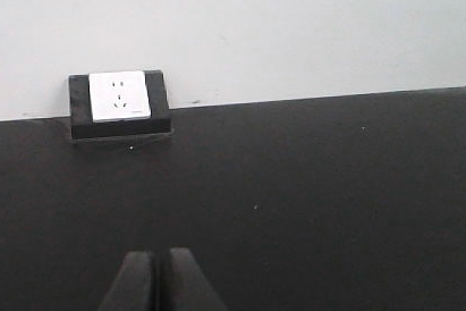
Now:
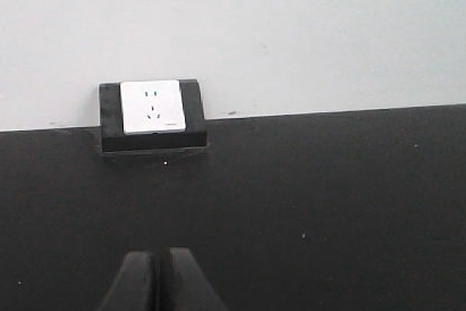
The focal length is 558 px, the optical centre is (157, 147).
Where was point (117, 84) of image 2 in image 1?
[85, 76]
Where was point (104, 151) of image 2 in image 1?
[74, 139]
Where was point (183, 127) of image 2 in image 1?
[148, 115]
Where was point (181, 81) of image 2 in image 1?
[147, 71]
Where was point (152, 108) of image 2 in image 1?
[119, 97]
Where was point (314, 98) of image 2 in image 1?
[272, 86]
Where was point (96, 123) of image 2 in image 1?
[66, 112]
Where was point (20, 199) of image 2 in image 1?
out of view
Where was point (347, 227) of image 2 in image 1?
[296, 200]
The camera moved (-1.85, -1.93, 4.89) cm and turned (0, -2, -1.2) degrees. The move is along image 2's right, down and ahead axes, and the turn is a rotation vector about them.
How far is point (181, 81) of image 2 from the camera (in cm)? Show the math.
Same point in image 1: (147, 71)
Lens distortion: small
Corrected for the turn = (147, 71) rotated by (0, 2, 1.2) degrees = (168, 71)
Shift in x = 168 − 181 = -13 px
Pixels from centre = 168 − 157 = 11 px
Depth = (focal length × move right − pixels from centre × move ahead) / shift = (558 × (-1.85) − 11 × 4.89) / (-13) = (-1032.3 − 53.79) / (-13) = -1086.09 / (-13) = 83.5 cm
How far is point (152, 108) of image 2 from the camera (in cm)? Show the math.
Same point in image 1: (119, 97)
Lens distortion: small
Corrected for the turn = (119, 97) rotated by (0, 2, 1.2) degrees = (140, 97)
Shift in x = 140 − 152 = -12 px
Pixels from centre = 140 − 157 = -17 px
Depth = (focal length × move right − pixels from centre × move ahead) / shift = (558 × (-1.85) − (-17) × 4.89) / (-12) = (-1032.3 − (-83.13)) / (-12) = -949.17 / (-12) = 79.1 cm
